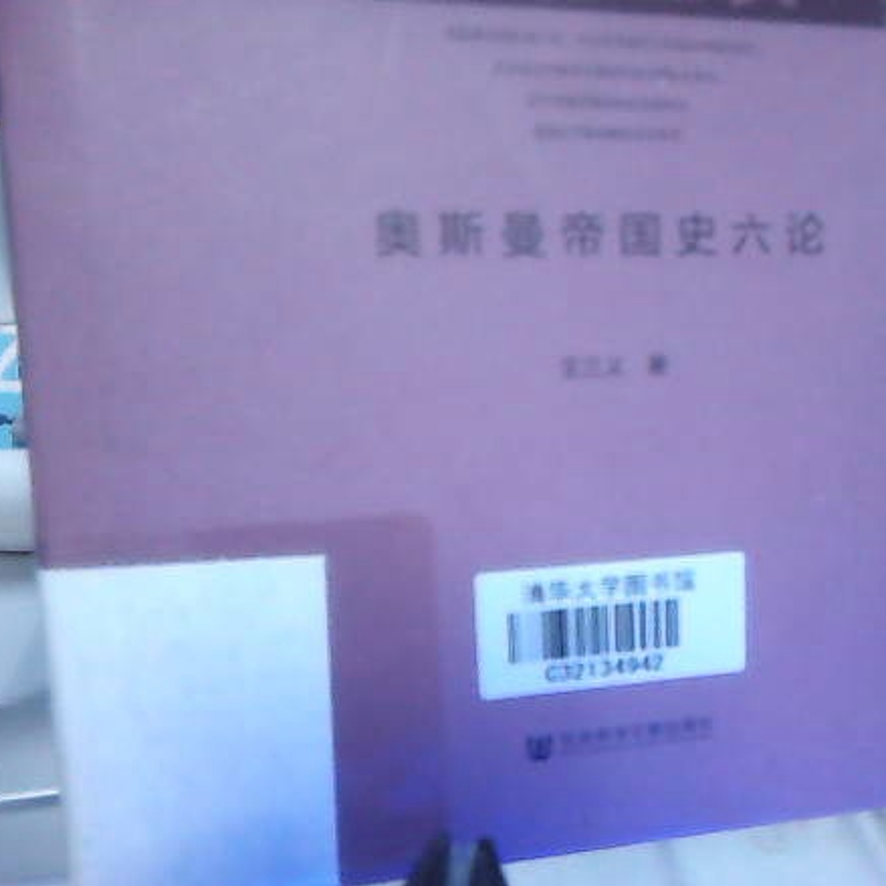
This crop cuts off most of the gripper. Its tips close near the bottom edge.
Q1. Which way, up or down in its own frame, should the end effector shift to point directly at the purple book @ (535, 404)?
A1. up

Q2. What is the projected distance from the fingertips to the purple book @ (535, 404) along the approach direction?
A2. 0.052m

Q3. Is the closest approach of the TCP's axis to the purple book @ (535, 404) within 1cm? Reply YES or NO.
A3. NO

